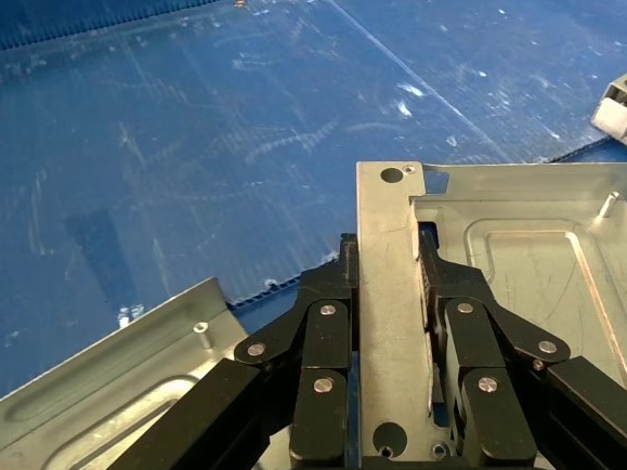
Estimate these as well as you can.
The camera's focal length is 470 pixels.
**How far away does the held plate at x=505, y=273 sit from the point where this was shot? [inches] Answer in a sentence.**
In camera coordinates, the held plate at x=505, y=273 has a depth of 6.9 in.

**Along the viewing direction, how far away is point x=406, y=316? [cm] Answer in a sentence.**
Point x=406, y=316 sits 14.1 cm from the camera.

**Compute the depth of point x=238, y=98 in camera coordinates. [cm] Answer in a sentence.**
The camera is separated from point x=238, y=98 by 25.0 cm.

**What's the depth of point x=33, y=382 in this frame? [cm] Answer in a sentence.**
The distance between the lens and point x=33, y=382 is 14.7 cm.

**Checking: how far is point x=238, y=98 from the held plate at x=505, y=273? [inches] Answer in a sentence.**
As the crow flies, point x=238, y=98 to the held plate at x=505, y=273 is 6.3 in.

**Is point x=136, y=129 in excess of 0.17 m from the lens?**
Yes.

